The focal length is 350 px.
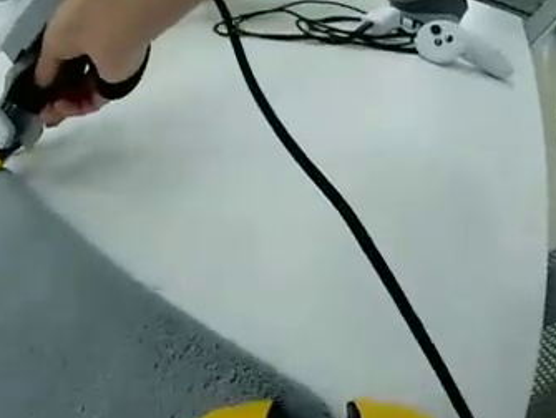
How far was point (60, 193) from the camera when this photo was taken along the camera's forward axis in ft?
0.710

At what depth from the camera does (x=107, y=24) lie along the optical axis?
5.45 inches

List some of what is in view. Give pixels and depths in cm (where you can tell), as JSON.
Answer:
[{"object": "black cable", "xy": [347, 218]}, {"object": "white table", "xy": [356, 121], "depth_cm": 27.3}, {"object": "grey towel", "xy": [22, 369]}]

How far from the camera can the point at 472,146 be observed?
255 millimetres

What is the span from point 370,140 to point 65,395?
0.823 feet

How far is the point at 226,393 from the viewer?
0.123 metres

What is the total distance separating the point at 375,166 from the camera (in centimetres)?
22.9

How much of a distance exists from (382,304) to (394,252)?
0.033 metres

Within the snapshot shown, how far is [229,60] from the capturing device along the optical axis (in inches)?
14.91

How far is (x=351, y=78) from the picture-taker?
1.110 feet

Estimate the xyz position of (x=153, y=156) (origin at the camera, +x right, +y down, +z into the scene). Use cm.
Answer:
(-9.0, -3.8, 24.0)

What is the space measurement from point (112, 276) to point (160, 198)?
60 millimetres

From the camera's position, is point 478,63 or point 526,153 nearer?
point 526,153

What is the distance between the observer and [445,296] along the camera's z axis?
155mm

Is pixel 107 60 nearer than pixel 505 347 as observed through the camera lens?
No

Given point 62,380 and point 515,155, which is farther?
point 515,155

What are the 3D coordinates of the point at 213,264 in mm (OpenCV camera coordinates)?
(-33, 27, 172)

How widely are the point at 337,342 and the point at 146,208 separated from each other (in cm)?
13.4
